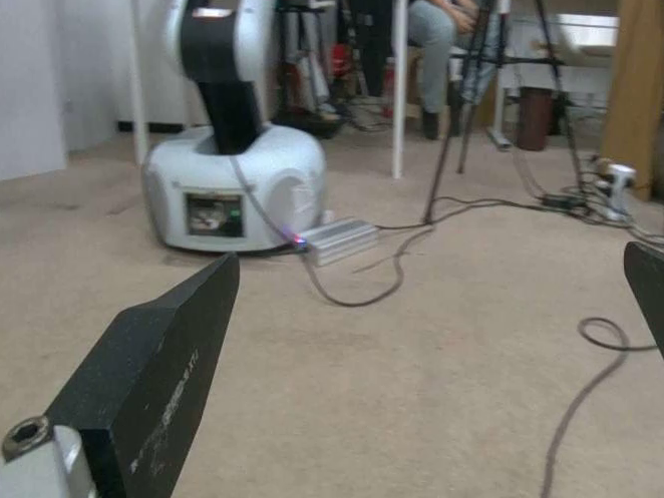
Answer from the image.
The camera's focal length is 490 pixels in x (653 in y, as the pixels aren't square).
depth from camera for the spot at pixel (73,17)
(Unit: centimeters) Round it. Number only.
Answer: 238
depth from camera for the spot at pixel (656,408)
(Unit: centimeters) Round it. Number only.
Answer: 85
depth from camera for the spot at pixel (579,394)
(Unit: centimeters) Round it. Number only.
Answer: 90
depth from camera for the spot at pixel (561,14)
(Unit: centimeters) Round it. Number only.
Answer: 259
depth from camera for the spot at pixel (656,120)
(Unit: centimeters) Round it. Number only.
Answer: 181
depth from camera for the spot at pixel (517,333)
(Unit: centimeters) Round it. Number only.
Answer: 108
